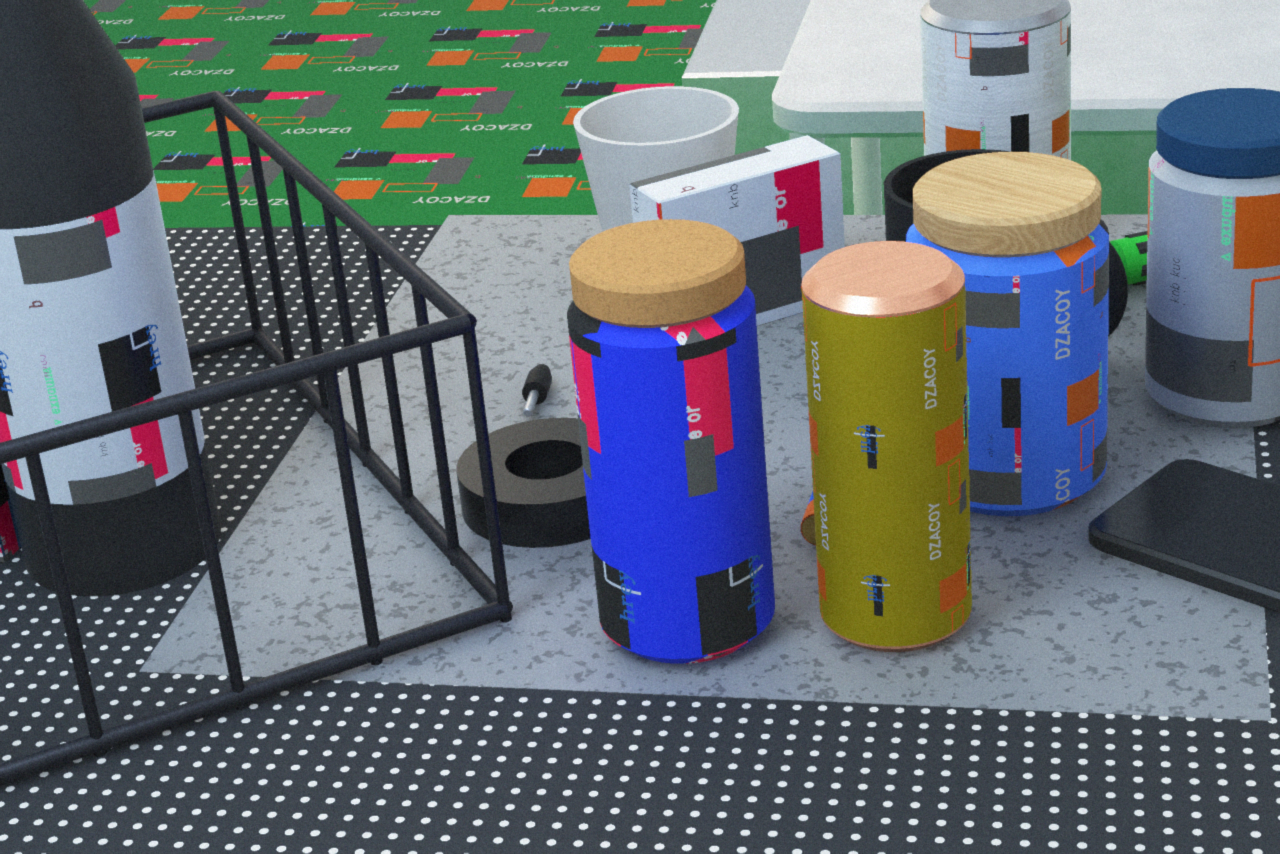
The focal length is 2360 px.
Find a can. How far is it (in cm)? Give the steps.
Position in the image: (889, 443)
Opposite edges: (882, 241), (891, 651)
Size in the image = sqrt((891 - 882)^2 + (651 - 241)^2) = 410 px
True size: about 14.0 cm
Distance = focal length * true size / size in the image = 2360 * 14.0 / 410 = 80.6 cm
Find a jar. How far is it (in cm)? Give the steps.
Position in the image: (672, 438)
Opposite edges: (652, 220), (696, 662)
Size in the image = sqrt((696 - 652)^2 + (662 - 220)^2) = 444 px
True size: about 15.1 cm
Distance = focal length * true size / size in the image = 2360 * 15.1 / 444 = 80.3 cm
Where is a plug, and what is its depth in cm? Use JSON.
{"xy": [536, 387], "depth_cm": 99.8}
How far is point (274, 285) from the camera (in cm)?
101.9
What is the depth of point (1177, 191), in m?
0.895
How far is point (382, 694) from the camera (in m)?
0.815
